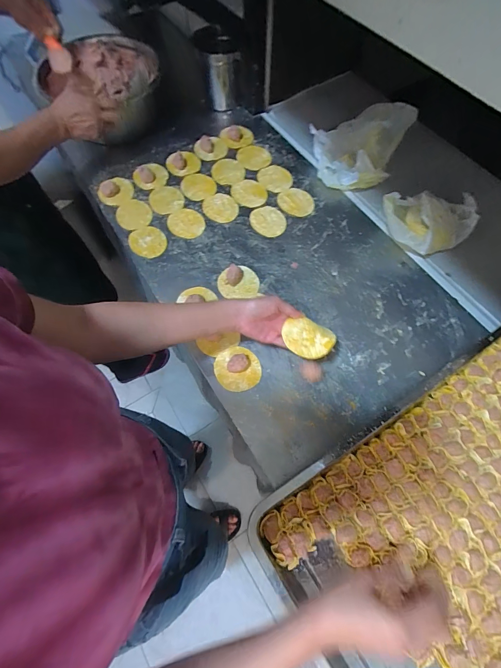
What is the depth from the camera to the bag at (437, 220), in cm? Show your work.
Edges: (385, 220), (479, 220)
Physical span parallel to the image plane ≈ 18.7 cm
Apparent span = 479 - 385 = 94 px
Focal length ≈ 330 px
Depth = focal length * physical span / apparent span = 330 * 18.7 / 94 = 65.6 cm
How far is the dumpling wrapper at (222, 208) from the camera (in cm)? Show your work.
Edges: (202, 209), (239, 209)
Physical span parallel to the image plane ≈ 8.4 cm
Apparent span = 239 - 202 = 37 px
Depth = focal length * physical span / apparent span = 330 * 8.4 / 37 = 74.9 cm
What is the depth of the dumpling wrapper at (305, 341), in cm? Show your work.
Edges: (282, 326), (331, 352)
Physical span parallel to the image plane ≈ 8.8 cm
Apparent span = sqrt((331 - 282)^2 + (352 - 326)^2) = 55 px
Depth = focal length * physical span / apparent span = 330 * 8.8 / 55 = 52.8 cm
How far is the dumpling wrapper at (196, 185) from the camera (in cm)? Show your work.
Edges: (180, 187), (217, 187)
Physical span parallel to the image plane ≈ 8.6 cm
Apparent span = 217 - 180 = 37 px
Depth = focal length * physical span / apparent span = 330 * 8.6 / 37 = 76.7 cm
